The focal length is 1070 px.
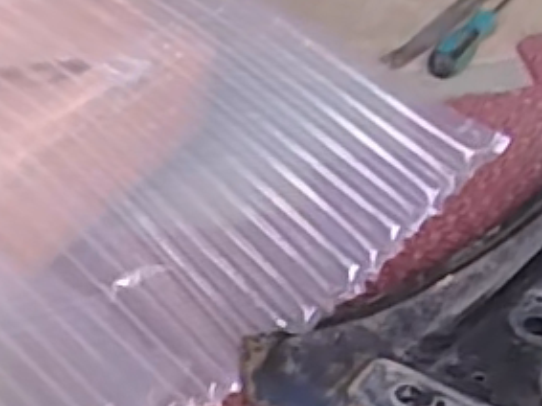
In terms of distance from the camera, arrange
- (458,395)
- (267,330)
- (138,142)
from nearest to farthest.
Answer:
(458,395)
(267,330)
(138,142)

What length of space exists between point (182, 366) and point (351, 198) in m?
0.183

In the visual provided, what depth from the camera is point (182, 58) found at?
826 mm

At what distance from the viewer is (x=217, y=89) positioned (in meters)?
0.816

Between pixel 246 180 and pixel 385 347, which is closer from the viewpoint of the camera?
pixel 385 347

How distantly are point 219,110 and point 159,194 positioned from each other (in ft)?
0.266

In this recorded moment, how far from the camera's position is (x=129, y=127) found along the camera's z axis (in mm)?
807

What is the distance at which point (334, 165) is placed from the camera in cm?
78.8

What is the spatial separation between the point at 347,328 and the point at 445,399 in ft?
0.295

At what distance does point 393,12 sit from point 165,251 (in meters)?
0.489

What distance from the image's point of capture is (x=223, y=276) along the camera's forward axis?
0.741 metres

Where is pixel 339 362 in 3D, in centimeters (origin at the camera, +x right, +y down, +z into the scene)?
(4.3, 10.1, 67.2)

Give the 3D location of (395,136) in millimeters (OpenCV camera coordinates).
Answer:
(91, -48, 792)

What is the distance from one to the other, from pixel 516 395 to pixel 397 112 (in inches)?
9.44

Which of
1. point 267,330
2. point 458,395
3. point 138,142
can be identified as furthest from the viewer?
point 138,142

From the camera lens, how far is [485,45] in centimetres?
104.9

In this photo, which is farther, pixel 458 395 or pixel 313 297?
pixel 313 297

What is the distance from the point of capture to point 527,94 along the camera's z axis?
3.214 feet

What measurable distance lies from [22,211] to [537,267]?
36.4 centimetres

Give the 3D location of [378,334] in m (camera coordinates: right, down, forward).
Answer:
(0.070, 0.086, 0.700)

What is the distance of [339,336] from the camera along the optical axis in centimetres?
69.0

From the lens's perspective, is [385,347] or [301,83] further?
[301,83]

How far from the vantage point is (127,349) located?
678mm
